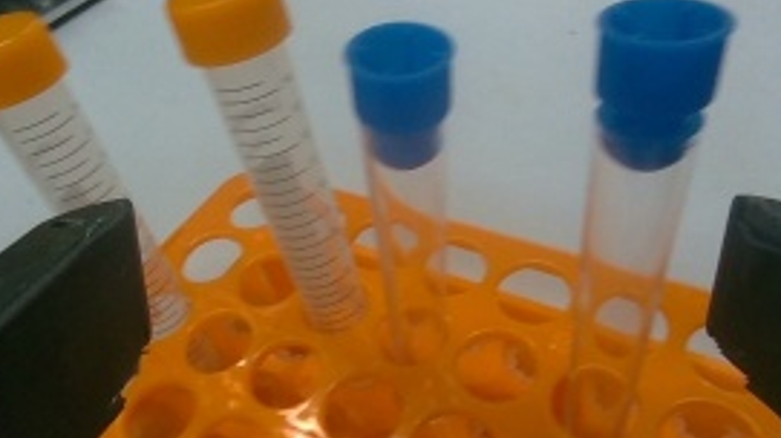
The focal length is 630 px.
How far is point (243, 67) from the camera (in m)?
0.114
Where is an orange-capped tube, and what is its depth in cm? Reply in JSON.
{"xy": [229, 15], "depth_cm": 10.8}
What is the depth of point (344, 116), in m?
0.306
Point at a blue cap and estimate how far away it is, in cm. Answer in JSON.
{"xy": [399, 56], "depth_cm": 9.8}
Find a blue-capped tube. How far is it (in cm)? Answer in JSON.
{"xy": [664, 36], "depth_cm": 8.1}
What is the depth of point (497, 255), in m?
0.164
